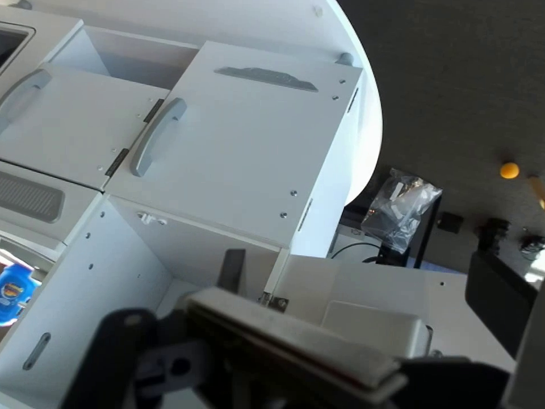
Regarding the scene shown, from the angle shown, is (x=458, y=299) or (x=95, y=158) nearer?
(x=458, y=299)

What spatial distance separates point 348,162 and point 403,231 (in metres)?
1.702

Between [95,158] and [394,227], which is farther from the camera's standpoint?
[394,227]

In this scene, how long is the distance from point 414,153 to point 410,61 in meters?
0.508

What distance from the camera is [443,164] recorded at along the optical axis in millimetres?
1901

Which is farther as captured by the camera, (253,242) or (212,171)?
(212,171)

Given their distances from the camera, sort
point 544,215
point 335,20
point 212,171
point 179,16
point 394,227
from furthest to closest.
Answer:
point 394,227, point 544,215, point 179,16, point 335,20, point 212,171

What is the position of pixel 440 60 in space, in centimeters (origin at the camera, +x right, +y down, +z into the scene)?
(59.7, -51.0, 147.0)

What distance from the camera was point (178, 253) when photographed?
625 millimetres

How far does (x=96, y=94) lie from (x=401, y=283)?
51.2 cm

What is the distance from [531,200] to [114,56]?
185.0 centimetres

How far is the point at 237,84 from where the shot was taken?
0.608 m

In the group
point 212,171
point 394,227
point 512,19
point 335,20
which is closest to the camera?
point 212,171

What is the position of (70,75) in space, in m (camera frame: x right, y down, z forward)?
(-0.313, -0.200, 0.655)

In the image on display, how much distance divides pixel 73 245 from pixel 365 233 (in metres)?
2.147

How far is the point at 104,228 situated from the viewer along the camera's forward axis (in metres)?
0.551

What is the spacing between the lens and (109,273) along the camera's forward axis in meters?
0.587

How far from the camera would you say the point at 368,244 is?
8.249 ft

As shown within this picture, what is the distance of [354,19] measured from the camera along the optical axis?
147.0 cm

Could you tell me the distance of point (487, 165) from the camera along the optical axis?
1793mm

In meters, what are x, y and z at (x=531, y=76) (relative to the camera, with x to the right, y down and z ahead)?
(0.865, -0.428, 1.381)

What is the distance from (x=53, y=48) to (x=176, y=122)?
0.990ft

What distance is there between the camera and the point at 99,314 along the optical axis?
1.931 feet
